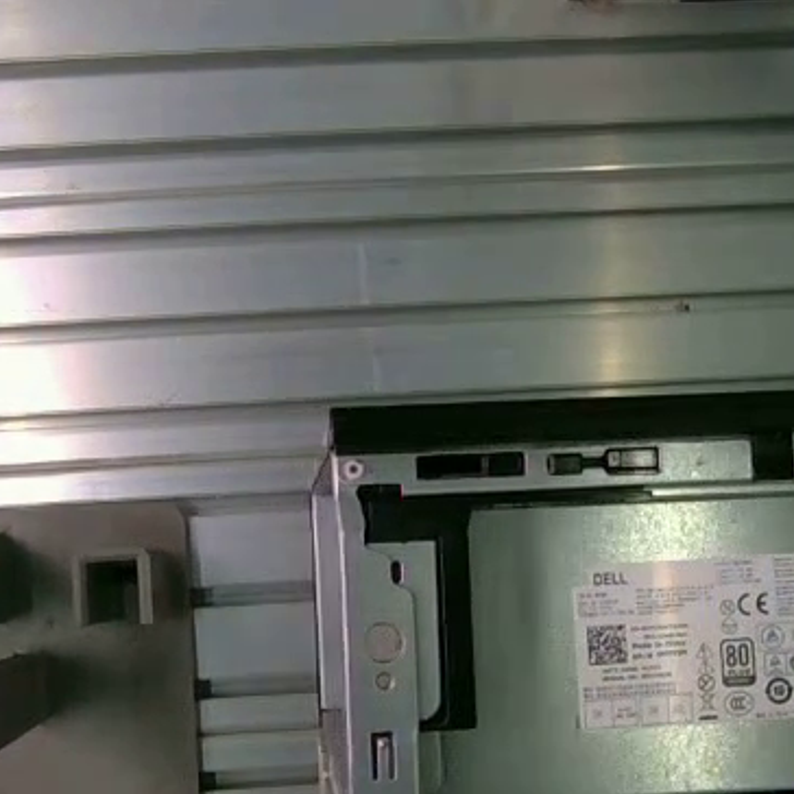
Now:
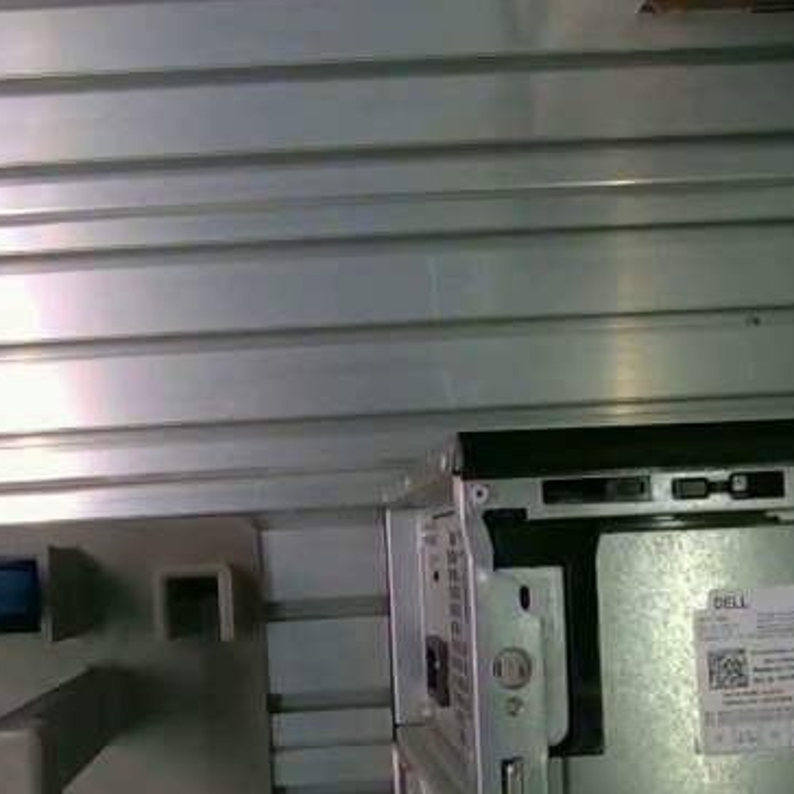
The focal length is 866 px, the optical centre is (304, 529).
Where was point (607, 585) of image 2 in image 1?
[481, 561]
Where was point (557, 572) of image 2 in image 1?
[429, 547]
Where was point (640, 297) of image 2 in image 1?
[569, 284]
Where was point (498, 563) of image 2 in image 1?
[369, 538]
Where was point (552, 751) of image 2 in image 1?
[424, 725]
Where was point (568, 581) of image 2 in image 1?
[440, 556]
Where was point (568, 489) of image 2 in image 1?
[442, 465]
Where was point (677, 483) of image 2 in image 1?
[551, 458]
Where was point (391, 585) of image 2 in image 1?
[317, 570]
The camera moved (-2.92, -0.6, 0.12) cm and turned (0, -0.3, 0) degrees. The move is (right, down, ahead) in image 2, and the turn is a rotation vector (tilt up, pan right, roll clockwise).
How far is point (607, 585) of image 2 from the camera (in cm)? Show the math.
Match in image 1: (481, 561)
Lens distortion: small
Without the rotation = (481, 561) rotated by (0, 0.3, 0) degrees = (486, 561)
Disparity in x = 486 - 607 = -121 px
Pixels from centre = 486 - 304 = 182 px
Depth = (focal length × move right - pixels from centre × move ahead) / disparity = (866 × (-2.92) - 182 × 0.12) / (-121) = (-2528.72 - 21.84) / (-121) = -2550.56 / (-121) = 21.1 cm
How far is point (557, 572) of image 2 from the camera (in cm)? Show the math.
Match in image 1: (429, 547)
Lens distortion: small
Without the rotation = (429, 547) rotated by (0, 0.3, 0) degrees = (434, 547)
Disparity in x = 434 - 557 = -123 px
Pixels from centre = 434 - 304 = 130 px
Depth = (focal length × move right - pixels from centre × move ahead) / disparity = (866 × (-2.92) - 130 × 0.12) / (-123) = (-2528.72 - 15.6) / (-123) = -2544.32 / (-123) = 20.7 cm
